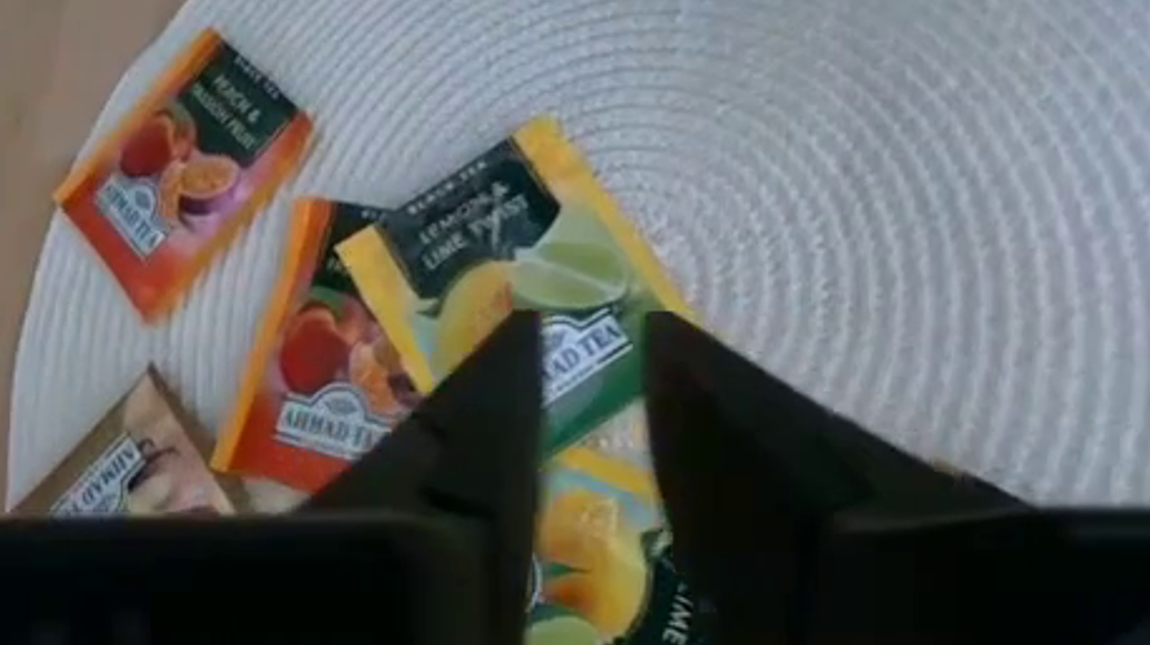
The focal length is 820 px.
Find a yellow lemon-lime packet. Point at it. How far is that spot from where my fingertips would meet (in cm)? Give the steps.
Where the fingertips would meet: at (606, 342), depth ≈ 10.9 cm
Yellow lemon-lime packet: at (515, 239), depth ≈ 20.6 cm
Ahead = object depth - fingertip depth = 20.6 - 10.9 = 9.7 cm
Right of the fingertips ≈ -1.3 cm
Down from the fingertips ≈ -0.9 cm
Total distance = √(ahead² + right² + down²) = √(9.7² + (-1.3)² + (-0.9)²) = 9.8 cm
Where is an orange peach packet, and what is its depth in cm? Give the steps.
Pixel: (202, 151)
Edge pixels: (103, 259), (269, 81)
Size in pixels = √((269 - 103)² + (259 - 81)²) = 243 px
Physical size ≈ 7.4 cm
Depth = focal length × physical size / size in pixels = 820 × 7.4 / 243 = 25.0 cm
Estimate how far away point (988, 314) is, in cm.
17.1
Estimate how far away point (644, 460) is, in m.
0.179
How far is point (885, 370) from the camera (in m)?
0.173
